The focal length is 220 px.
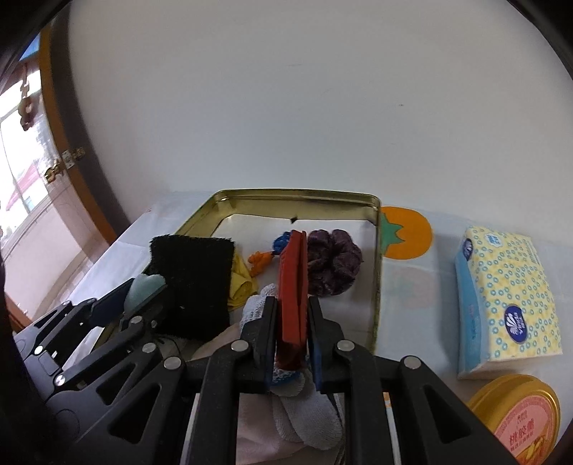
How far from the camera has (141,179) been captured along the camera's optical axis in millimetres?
442

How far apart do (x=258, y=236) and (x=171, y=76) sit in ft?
0.972

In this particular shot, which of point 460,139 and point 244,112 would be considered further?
point 244,112

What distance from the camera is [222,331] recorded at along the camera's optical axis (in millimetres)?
155

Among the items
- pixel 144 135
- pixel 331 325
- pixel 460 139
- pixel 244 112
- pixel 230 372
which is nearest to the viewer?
pixel 230 372

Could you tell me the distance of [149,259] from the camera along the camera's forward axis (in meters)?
0.260

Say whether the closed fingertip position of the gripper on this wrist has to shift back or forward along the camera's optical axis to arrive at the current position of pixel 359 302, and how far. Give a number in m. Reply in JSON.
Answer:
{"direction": "forward", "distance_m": 0.035}

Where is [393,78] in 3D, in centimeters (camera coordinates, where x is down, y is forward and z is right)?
(-17.1, 15.8, 10.5)

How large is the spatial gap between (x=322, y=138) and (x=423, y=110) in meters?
0.126

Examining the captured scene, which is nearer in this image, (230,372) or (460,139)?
(230,372)

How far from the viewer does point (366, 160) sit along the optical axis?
0.241 m

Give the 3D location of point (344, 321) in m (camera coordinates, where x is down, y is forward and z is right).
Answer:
(0.056, 0.156, 0.041)

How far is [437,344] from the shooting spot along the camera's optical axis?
131 millimetres

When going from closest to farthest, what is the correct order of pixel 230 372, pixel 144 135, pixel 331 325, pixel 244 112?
pixel 230 372, pixel 331 325, pixel 244 112, pixel 144 135

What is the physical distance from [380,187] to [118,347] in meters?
0.296

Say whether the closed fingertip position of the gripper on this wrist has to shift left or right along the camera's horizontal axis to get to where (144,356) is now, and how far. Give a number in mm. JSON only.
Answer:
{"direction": "left", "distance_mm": 65}

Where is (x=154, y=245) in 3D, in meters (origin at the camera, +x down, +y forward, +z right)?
(-0.001, 0.180, -0.126)

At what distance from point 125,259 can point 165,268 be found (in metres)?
0.181

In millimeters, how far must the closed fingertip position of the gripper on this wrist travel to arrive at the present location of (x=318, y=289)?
42

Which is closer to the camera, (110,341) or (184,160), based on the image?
(110,341)

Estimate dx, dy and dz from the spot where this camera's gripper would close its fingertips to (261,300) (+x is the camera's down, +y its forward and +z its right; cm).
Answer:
(-0.2, 1.0, -1.9)

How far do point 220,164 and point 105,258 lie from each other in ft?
0.863

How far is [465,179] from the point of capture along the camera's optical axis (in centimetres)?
19.5

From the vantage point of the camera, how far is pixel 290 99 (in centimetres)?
22.0

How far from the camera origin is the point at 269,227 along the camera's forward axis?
0.251 metres

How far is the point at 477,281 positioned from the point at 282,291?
13.9 centimetres

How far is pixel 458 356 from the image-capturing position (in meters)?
0.118
